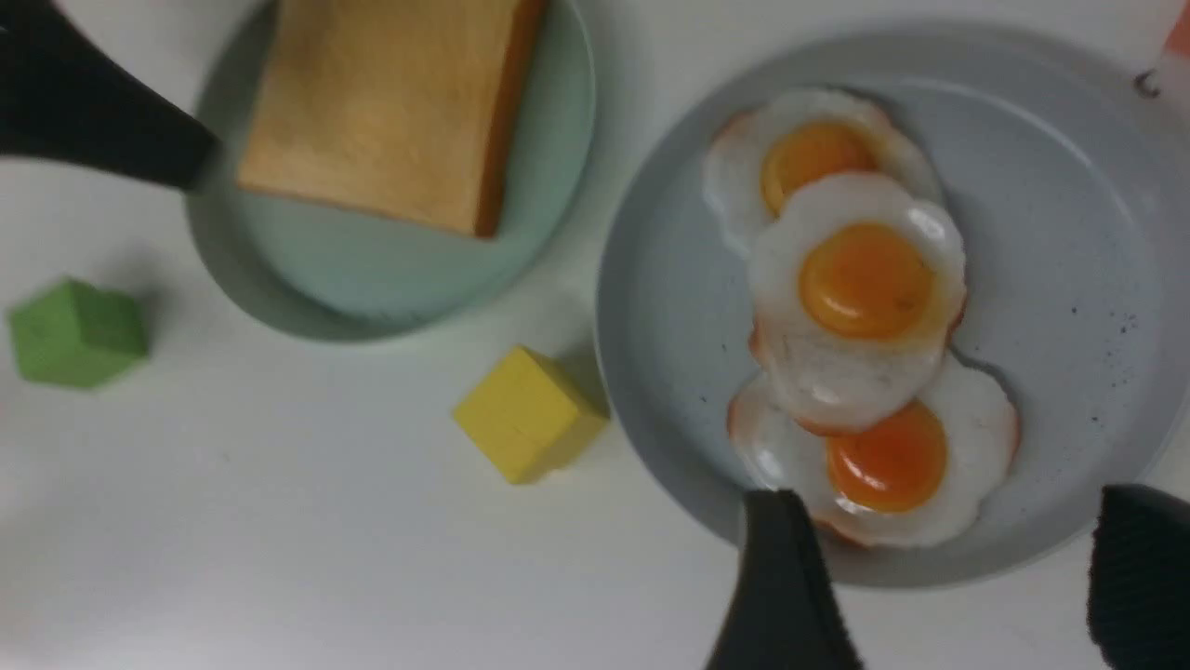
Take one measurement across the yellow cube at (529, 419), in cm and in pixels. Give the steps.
Real size: about 4.2 cm
Opposite edges: (488, 374), (569, 462)
Size in the image = sqrt((569 - 488)^2 + (462 - 374)^2) = 120 px
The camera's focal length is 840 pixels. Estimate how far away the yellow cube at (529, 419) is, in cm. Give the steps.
Depth = focal length * real size / size in the image = 840 * 4.2 / 120 = 29.4 cm
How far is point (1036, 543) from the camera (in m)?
0.254
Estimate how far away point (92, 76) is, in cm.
26.2
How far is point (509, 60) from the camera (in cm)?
32.5
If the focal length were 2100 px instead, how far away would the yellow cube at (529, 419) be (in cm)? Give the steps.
Depth = focal length * real size / size in the image = 2100 * 4.2 / 120 = 73.5 cm
